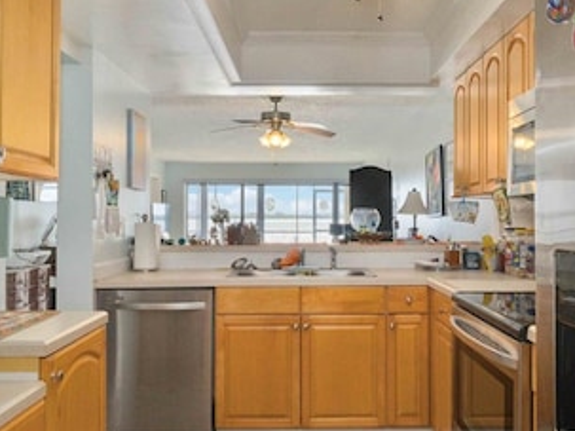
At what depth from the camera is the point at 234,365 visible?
10.1ft

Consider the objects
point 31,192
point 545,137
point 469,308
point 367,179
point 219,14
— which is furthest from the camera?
point 367,179

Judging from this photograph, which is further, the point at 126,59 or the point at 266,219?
the point at 266,219

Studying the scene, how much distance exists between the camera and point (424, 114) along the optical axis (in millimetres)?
5272

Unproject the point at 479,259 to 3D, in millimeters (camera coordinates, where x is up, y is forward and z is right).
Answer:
(-285, 3474, 1235)

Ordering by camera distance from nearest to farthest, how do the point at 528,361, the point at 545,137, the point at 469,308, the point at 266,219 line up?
the point at 545,137 < the point at 528,361 < the point at 469,308 < the point at 266,219

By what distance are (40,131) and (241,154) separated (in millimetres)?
7262

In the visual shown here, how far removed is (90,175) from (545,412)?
2.59m

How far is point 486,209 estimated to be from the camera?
3601mm

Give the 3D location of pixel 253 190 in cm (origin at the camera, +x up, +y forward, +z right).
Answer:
(46, 1052, -64)

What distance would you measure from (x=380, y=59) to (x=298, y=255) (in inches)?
56.9

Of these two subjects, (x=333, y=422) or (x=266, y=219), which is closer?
(x=333, y=422)

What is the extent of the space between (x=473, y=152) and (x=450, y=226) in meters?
1.71

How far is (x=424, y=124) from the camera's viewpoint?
5534 mm

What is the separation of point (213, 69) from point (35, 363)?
7.37 feet

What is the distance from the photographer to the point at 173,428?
3063 millimetres

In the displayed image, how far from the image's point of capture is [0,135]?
1.65 meters

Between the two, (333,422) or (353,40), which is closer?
(333,422)

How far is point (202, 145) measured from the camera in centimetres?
807

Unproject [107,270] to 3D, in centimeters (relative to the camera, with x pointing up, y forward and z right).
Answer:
(-33, 326, -106)

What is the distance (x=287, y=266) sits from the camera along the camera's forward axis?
3.70m

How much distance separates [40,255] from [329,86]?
2440 mm

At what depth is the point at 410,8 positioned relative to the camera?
324 cm
